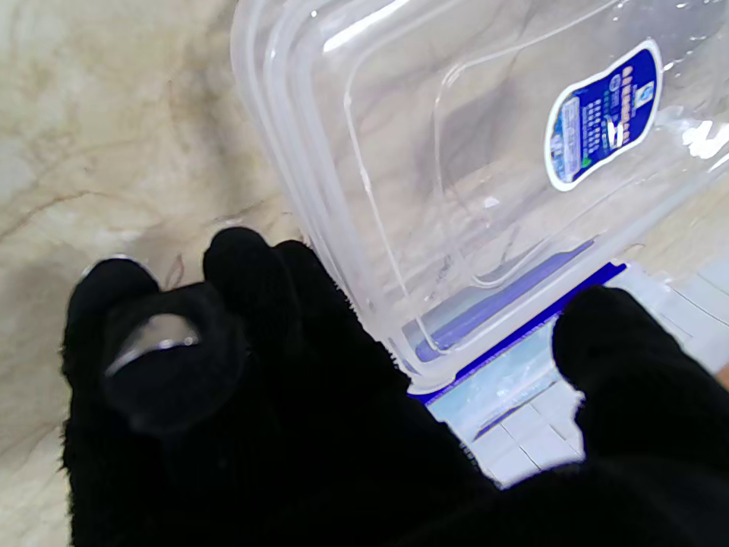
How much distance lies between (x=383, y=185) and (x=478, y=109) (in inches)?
2.03

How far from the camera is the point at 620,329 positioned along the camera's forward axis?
0.10 meters

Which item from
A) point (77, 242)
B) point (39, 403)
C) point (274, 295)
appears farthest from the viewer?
point (39, 403)

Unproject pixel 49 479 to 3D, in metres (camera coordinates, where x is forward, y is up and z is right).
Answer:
(0.169, -0.090, -0.137)

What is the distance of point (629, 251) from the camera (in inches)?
16.33

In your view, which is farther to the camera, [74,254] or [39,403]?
[39,403]

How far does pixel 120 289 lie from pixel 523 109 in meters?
0.18

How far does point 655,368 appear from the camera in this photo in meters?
0.09

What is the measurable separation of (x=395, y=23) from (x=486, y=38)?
43 millimetres

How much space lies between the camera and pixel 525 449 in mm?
526

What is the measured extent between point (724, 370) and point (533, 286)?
50.1cm

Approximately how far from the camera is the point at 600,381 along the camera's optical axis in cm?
9.3

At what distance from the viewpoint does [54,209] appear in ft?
0.35

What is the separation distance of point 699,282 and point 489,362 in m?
0.61

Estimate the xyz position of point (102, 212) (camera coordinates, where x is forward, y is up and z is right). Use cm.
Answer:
(11.4, 1.8, -7.6)

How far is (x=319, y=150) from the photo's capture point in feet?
0.49

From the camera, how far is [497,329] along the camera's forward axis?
0.23 metres

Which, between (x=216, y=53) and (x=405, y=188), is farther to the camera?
(x=405, y=188)

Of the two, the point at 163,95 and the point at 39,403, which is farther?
the point at 39,403

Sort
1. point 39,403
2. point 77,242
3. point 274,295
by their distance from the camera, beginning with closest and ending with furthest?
point 274,295, point 77,242, point 39,403

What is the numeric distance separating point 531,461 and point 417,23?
52.1cm

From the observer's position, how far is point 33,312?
0.12 metres

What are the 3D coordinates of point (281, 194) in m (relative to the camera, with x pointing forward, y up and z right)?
(0.151, 0.029, -0.031)
